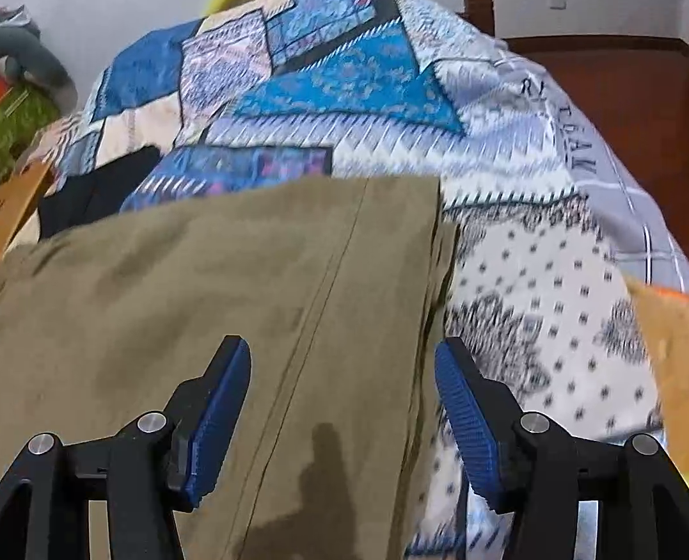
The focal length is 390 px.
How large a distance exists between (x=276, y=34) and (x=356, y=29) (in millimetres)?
155

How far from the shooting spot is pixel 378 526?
14.8cm

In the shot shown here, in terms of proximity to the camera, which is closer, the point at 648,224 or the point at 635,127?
the point at 648,224

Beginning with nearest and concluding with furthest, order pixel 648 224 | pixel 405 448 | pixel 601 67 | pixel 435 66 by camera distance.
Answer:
1. pixel 405 448
2. pixel 648 224
3. pixel 435 66
4. pixel 601 67

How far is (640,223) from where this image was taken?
0.28m

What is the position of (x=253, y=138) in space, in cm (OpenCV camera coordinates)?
(-8.6, -13.3, 35.1)

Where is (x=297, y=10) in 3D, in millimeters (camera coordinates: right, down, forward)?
(-79, -456, 556)

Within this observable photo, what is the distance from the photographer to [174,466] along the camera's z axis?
6.6cm

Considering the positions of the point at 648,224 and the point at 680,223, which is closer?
the point at 648,224

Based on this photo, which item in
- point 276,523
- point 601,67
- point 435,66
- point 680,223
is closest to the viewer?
point 276,523

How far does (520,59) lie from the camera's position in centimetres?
42.0

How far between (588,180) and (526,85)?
13.8 centimetres

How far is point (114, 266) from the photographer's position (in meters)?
0.24

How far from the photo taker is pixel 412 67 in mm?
454

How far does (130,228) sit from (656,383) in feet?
1.20

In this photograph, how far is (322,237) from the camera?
10.94 inches

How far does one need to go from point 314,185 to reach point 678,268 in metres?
0.34

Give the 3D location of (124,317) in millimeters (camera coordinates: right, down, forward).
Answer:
(-124, 23, 199)

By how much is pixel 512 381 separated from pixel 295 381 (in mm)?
136

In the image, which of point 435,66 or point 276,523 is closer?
point 276,523

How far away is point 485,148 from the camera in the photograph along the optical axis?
368 millimetres

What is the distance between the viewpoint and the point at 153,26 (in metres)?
1.18

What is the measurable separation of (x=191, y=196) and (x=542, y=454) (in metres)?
0.33
